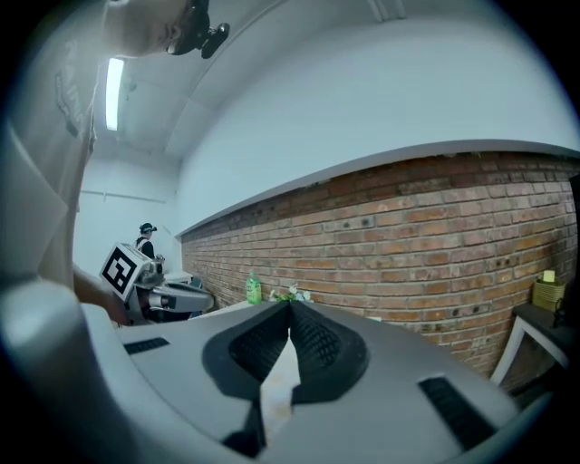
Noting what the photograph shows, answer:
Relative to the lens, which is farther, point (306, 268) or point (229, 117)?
point (229, 117)

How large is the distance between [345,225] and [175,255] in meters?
2.958

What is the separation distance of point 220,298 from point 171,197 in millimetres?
2442

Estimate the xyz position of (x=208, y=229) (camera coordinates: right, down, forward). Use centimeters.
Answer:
(-95.3, -2.9, 143.9)

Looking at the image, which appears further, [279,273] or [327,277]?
[279,273]

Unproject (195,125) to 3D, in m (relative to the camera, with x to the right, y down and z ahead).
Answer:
(-1.566, -1.740, 1.613)

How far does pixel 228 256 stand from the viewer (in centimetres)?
115.0

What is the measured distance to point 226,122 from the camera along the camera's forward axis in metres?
1.186

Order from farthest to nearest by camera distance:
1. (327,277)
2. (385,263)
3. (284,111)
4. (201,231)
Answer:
(201,231) → (284,111) → (327,277) → (385,263)

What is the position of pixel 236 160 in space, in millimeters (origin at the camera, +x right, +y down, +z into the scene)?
(-426, -549, 940)

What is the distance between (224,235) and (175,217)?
1.840 metres

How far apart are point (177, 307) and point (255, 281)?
2.359 ft

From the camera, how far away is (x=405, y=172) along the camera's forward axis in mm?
461

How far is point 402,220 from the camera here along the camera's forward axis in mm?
470

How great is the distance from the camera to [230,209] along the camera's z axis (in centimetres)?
99.8

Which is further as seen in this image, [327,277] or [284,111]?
[284,111]

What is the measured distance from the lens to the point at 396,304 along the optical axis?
45.3cm

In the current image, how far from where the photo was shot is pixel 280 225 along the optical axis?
0.832m

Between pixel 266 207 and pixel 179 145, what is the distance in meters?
2.684

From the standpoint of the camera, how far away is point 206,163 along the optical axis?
4.399ft

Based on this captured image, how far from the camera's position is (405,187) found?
0.464 meters

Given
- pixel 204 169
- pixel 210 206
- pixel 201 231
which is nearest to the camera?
pixel 210 206

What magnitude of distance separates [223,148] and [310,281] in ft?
4.487
